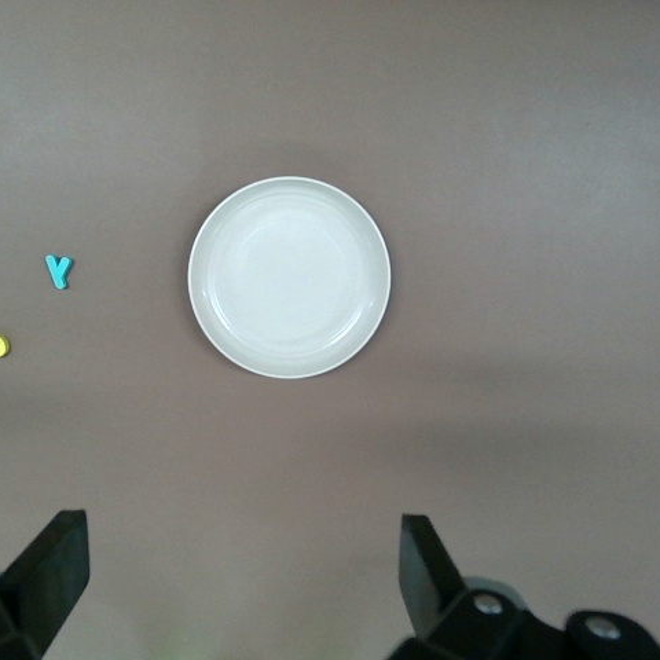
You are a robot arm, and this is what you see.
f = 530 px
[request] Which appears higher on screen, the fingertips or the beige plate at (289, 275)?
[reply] The beige plate at (289, 275)
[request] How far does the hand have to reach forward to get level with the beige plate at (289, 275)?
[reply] About 15.2in
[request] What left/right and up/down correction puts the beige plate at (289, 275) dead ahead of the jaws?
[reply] Right by 0.8in / up by 2.9in
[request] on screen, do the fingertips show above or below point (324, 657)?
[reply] Above
